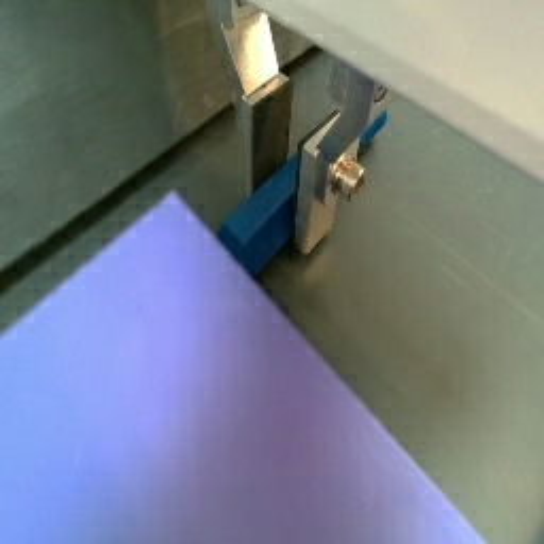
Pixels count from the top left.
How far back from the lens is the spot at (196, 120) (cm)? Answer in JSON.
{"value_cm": 17.3}
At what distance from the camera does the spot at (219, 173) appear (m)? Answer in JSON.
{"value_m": 0.171}
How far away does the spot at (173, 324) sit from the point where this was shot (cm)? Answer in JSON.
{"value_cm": 7.1}
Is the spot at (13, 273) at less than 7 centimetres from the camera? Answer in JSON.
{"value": false}
